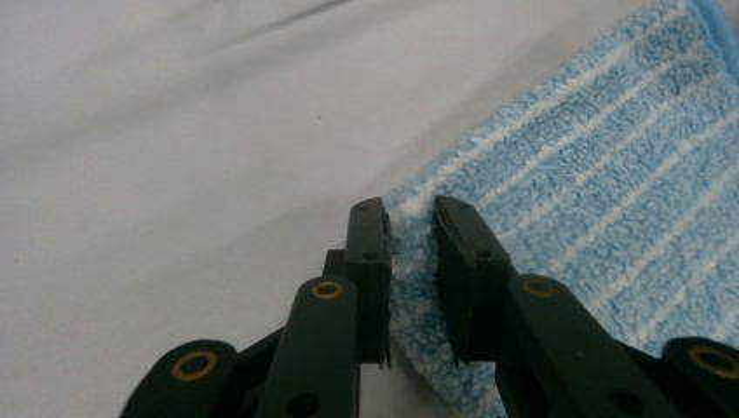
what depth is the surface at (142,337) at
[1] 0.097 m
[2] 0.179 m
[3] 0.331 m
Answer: 1
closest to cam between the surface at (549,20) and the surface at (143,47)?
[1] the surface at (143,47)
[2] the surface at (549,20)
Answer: 1
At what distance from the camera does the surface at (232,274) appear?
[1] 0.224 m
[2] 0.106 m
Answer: 2
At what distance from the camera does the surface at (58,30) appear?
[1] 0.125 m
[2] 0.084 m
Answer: 1
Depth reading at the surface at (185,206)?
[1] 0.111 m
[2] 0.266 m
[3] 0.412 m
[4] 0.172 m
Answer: 1
